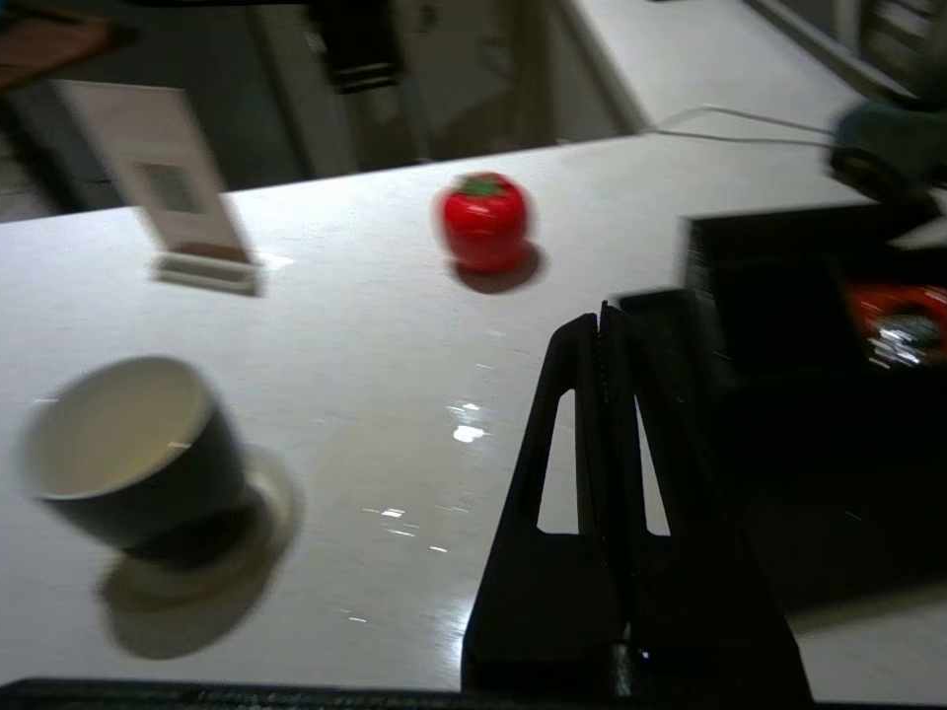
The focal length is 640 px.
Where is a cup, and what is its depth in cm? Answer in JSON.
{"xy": [131, 455], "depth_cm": 34.5}
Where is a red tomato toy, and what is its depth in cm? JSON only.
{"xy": [481, 205], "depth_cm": 47.9}
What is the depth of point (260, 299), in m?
0.524
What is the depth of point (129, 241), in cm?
59.0
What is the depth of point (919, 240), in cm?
40.2
